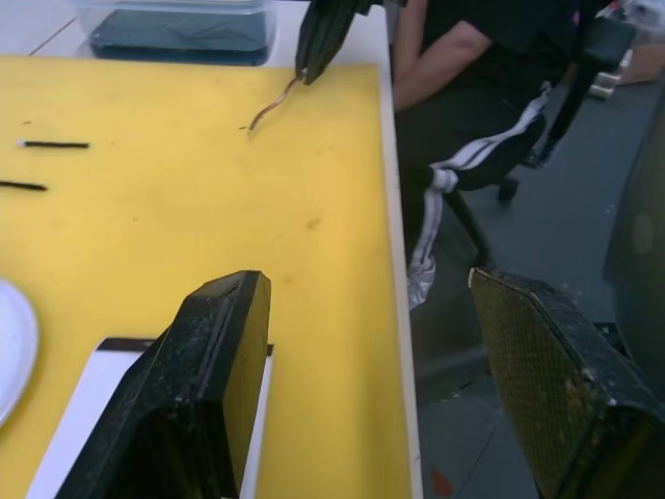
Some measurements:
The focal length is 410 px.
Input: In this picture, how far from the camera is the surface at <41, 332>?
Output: Approximately 19.8 centimeters.
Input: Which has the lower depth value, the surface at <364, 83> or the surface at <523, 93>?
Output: The surface at <364, 83> sits closer.
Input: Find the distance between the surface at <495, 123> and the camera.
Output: Roughly 90.1 centimeters from the viewpoint.
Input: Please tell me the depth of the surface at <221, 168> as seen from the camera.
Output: About 27.8 centimeters.
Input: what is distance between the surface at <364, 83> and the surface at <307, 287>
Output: Close to 21.2 centimeters.
